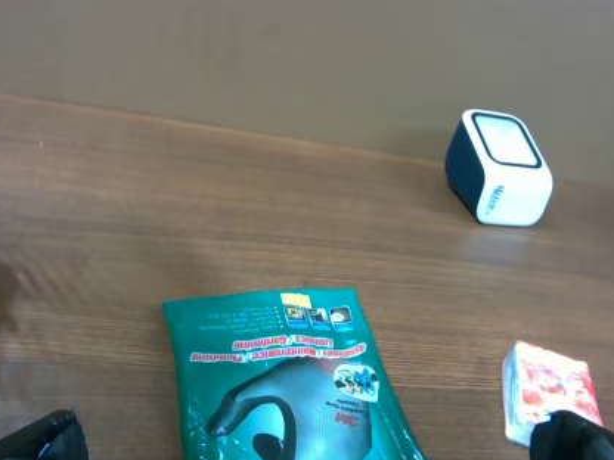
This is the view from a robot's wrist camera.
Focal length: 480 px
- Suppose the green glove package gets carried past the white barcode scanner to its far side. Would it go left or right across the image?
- Right
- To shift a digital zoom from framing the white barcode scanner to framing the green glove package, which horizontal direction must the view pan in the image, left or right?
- Left
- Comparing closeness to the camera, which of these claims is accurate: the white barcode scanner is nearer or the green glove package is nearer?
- The green glove package is nearer
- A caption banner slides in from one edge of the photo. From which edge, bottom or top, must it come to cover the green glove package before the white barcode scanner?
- Bottom
